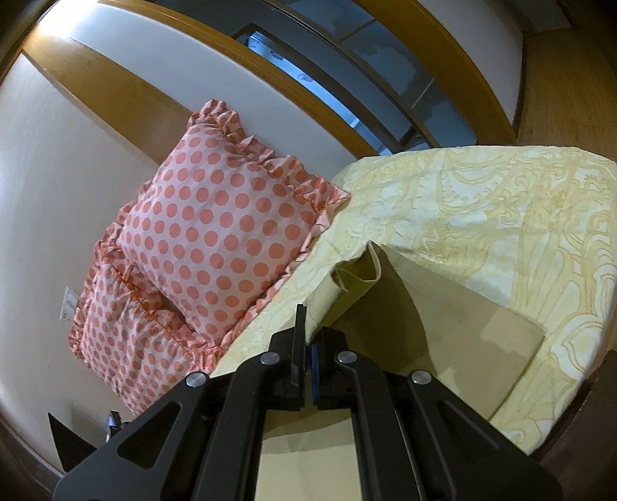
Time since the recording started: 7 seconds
What depth does the camera see the sheet at 501,216 at? Measure in inches. 5.2 inches.
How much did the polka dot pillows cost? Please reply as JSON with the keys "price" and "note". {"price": null, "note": "The photo doesn't show what the pillows cost, so I can't tell."}
what is distance of the spot at 444,328 to the camera
Measure in inches. 5.0 inches.
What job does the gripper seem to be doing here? Handling or folding a beige cloth
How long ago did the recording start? The recording started 7 seconds ago.
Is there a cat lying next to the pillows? No, there is no cat next to the pillows.
